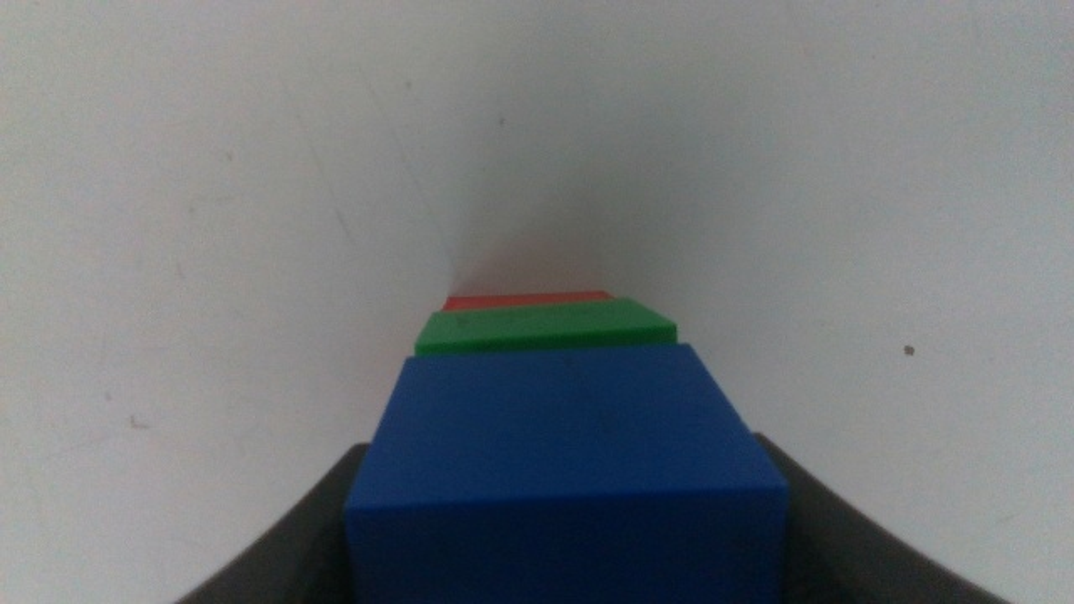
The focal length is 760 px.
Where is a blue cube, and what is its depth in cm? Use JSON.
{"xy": [568, 480], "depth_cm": 9.8}
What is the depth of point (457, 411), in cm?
12.0
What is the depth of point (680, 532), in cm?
9.8
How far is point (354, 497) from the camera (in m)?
0.10
